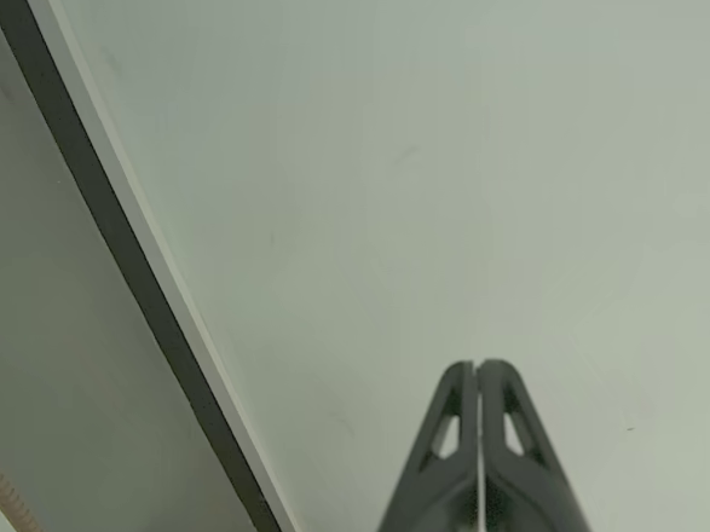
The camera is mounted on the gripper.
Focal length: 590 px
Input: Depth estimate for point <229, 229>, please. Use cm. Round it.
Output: 73
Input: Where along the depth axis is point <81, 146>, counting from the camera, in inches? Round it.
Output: 28
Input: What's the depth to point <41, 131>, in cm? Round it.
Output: 71
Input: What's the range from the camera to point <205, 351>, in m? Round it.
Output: 0.81
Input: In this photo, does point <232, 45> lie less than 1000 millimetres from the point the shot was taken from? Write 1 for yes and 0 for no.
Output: 1
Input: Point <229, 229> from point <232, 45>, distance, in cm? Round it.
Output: 20
